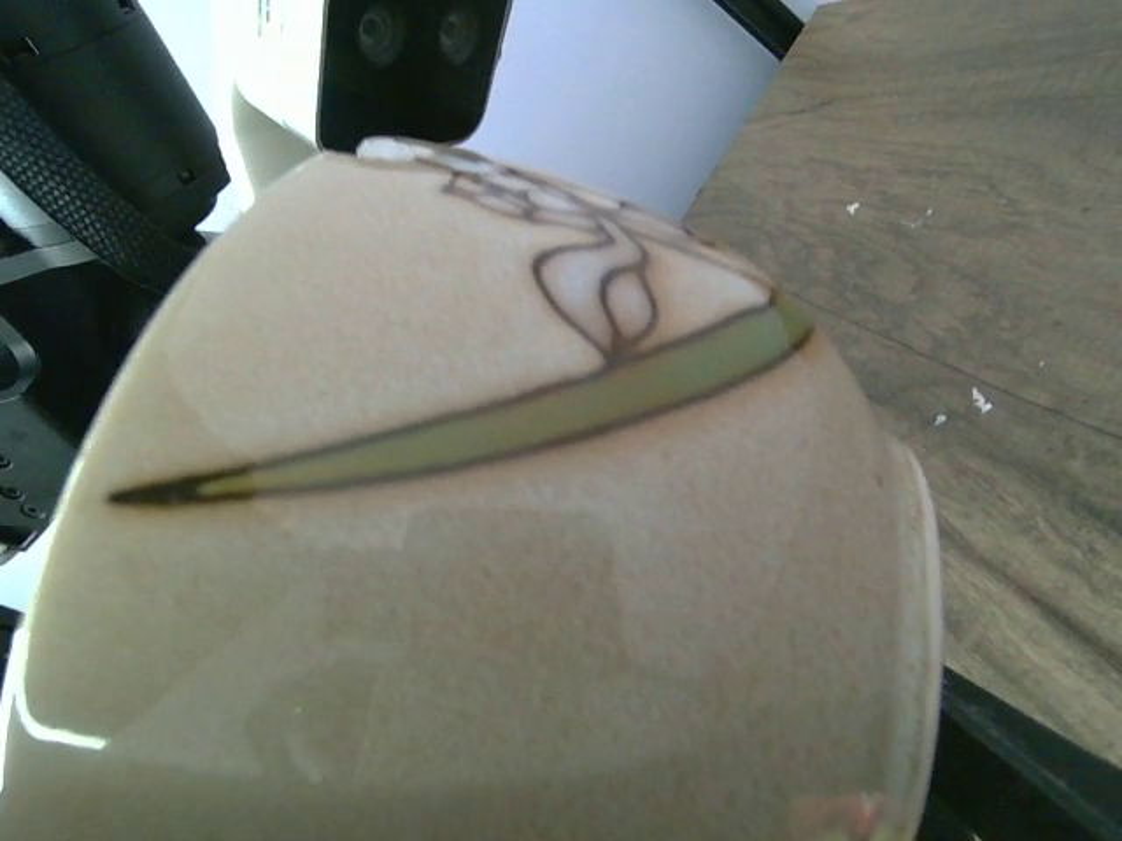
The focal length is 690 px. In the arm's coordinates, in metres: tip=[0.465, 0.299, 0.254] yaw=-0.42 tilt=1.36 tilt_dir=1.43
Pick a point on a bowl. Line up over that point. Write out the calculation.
Bowl: pixel (493, 580)
Spot straight below the gripper: right of the picture
Offset right in the picture ≈ 0.034 m (measured parallel to the ground, though from here the point appears left of the landing spot)
Offset up in the picture ≈ -0.014 m
Picture right, in the arm's axes = (cos(yaw), sin(yaw)) = (cos(-0.42), sin(-0.42)) = (0.913, -0.408)
Picture up, in the arm's axes = (-sin(yaw), cos(yaw)) = (0.408, 0.913)
Move = offset right × picture right + offset up × picture up = 0.034 × (0.913, -0.408) + (-0.014) × (0.408, 0.913) = (0.025, -0.027) m
New position = tip + move = (0.465, 0.299) + (0.025, -0.027) = (0.490, 0.272) m
Length of the move = √(0.025² + (-0.027)²) = 0.037 m
Lined up before moving (within 0.02 m)? 0.037 ≥ 0.02, so no
